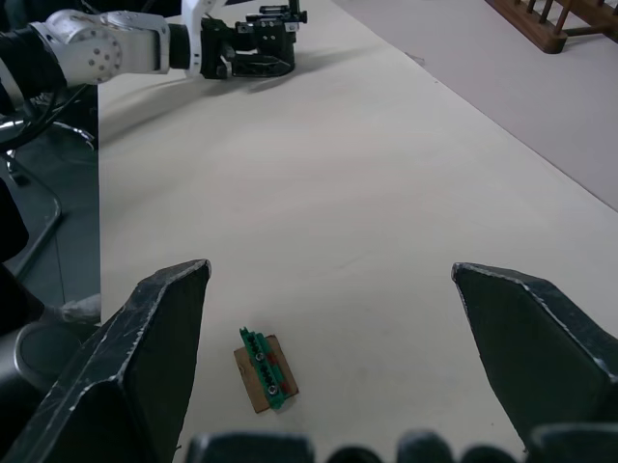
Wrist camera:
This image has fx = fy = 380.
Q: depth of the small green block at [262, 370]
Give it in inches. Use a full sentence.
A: The depth of the small green block at [262, 370] is 8.6 inches.
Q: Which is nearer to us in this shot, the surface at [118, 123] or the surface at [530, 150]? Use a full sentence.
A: Of the surface at [118, 123] and the surface at [530, 150], nearest the camera position is the surface at [530, 150].
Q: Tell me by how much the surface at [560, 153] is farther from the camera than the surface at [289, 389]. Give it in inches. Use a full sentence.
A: The distance from the camera to the surface at [560, 153] minus the distance to the surface at [289, 389] comes out to 5.0 inches.
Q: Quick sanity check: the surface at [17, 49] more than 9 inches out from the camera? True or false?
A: True.
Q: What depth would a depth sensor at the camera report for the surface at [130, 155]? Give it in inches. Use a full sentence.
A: The surface at [130, 155] sits 15.3 inches from the camera.
